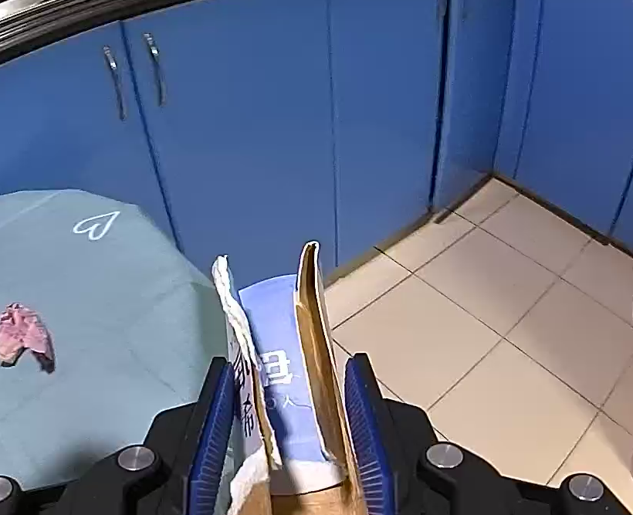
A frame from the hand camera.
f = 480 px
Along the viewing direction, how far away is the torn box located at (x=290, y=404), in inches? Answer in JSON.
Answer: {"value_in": 4.7}
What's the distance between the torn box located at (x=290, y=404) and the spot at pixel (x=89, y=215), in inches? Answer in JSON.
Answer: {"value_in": 16.2}
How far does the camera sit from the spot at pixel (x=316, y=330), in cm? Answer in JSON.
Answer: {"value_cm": 12.9}
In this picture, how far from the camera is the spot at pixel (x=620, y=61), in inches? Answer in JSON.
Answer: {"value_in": 37.9}
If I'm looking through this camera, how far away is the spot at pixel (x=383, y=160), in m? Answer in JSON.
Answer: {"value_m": 1.086}
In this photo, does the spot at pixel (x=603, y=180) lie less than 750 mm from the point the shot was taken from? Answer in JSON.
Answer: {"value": false}
